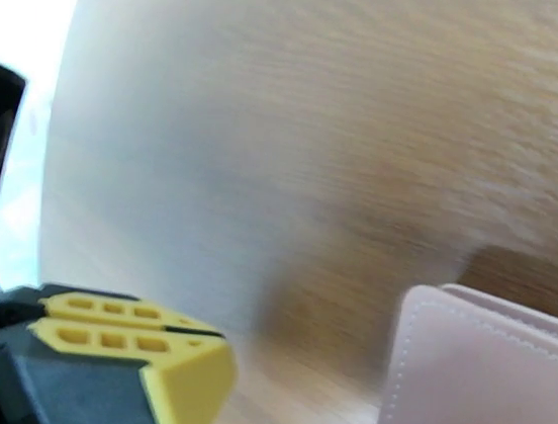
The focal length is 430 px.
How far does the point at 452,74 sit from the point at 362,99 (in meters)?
0.028

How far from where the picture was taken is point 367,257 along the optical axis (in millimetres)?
115

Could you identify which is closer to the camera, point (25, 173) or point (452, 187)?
point (452, 187)

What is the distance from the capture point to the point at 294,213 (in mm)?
136

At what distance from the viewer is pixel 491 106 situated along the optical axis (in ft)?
0.292

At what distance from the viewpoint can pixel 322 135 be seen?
0.127m

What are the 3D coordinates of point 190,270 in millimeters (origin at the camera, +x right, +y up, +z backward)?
(-38, -24, -180)

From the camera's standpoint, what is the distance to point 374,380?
11.2 cm

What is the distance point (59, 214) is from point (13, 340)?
300 mm

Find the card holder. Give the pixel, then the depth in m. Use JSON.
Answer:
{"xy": [541, 418], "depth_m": 0.066}

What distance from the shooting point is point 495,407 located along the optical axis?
74mm

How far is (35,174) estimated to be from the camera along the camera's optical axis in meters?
0.486

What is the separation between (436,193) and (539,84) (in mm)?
38

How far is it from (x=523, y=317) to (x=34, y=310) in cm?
13.4

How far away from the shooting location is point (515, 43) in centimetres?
8.4

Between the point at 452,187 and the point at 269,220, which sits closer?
the point at 452,187

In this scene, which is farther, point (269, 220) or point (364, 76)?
point (269, 220)

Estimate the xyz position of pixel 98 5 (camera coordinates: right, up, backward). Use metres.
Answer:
(-0.163, 0.188, -0.315)
